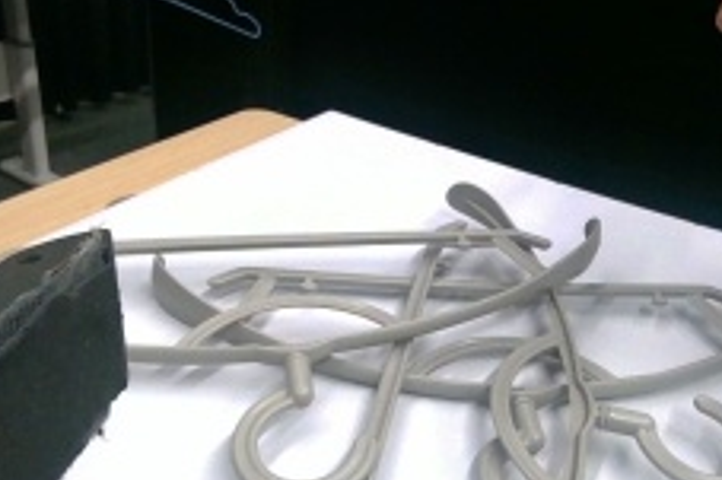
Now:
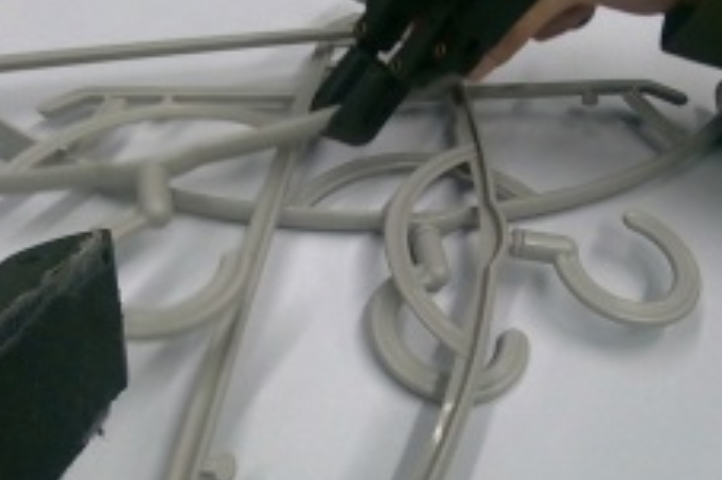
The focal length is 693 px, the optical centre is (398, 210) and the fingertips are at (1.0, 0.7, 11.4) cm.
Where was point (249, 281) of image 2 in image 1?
[379, 434]
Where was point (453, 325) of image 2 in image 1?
out of view
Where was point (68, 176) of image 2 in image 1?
[228, 353]
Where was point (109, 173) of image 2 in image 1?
[264, 353]
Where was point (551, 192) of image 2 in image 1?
[630, 377]
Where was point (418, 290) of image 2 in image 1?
[520, 449]
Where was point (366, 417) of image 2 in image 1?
out of view
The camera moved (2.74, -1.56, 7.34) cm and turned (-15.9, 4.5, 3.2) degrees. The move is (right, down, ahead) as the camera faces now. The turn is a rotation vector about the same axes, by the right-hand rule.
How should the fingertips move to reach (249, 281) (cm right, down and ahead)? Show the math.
Match in image 1: (379, 434)
Lens distortion: small
Without the rotation = (379, 434) rotated by (15.9, -4.5, -3.2) degrees = (333, 237)
Disparity in x = 333 - 249 = 84 px
Pixels from centre = 333 - 398 = -65 px
Depth = (focal length * move right - pixels from centre * move ahead) / disparity = (693 * 2.74 - (-65) * 7.34) / 84 = (1898.82 - (-477.1)) / 84 = 2375.92 / 84 = 28.3 cm
Right of the camera = (x - centre x) * depth / focal length = (249 - 398) * 28.3 / 693 = -6.1 cm
Down from the camera = (y - centre y) * depth / focal length = (281 - 210) * 28.3 / 693 = 2.9 cm
Offset = (right, down, depth) - fingertips = (-6.1, 2.9, 28.3) - (1.0, 0.7, 11.4) = (-7.1, 2.2, 16.9) cm
Between the fingers? no
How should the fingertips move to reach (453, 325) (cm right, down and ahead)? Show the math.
Match in image 1: out of view, so can't triangulate
Estimated depth ≈ 26.7 cm
Right of the camera = (x - centre x) * depth / focal length = (453 - 398) * 26.7 / 693 = 2.1 cm
Down from the camera = (y - centre y) * depth / focal length = (325 - 210) * 26.7 / 693 = 4.4 cm
Offset = (right, down, depth) - fingertips = (2.1, 4.4, 26.7) - (1.0, 0.7, 11.4) = (1.1, 3.7, 15.3) cm
Between the fingers? no
